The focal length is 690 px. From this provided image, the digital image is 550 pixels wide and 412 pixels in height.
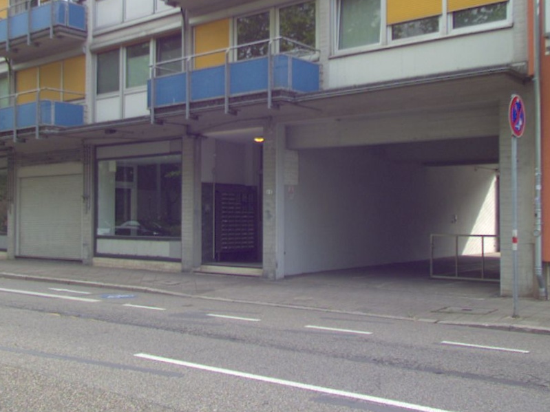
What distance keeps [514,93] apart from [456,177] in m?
13.2

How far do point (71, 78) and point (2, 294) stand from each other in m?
8.27

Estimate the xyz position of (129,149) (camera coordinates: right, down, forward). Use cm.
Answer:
(-393, -149, 1828)

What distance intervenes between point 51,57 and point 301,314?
1331 centimetres

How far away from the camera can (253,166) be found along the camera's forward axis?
60.8 feet

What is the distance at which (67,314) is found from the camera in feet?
35.1

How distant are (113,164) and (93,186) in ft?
2.70

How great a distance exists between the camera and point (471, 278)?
15150 mm

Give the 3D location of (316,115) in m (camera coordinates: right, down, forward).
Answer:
(0.87, -1.84, 14.47)

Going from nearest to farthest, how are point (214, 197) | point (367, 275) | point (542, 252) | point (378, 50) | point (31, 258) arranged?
point (542, 252) → point (378, 50) → point (367, 275) → point (214, 197) → point (31, 258)

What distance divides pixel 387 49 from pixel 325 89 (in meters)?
1.53

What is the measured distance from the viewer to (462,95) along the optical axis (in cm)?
1260

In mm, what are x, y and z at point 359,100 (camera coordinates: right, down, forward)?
(1603, -1961, 13228)

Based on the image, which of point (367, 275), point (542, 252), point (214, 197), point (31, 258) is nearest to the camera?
point (542, 252)

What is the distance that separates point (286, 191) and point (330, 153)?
84.2 inches

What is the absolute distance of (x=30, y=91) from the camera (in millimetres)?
21191

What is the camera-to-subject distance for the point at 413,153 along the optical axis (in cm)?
1881

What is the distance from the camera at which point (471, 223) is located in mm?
24061

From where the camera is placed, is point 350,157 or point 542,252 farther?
point 350,157

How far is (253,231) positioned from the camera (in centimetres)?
1830

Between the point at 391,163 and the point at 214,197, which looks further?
the point at 391,163

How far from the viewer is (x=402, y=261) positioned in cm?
1996
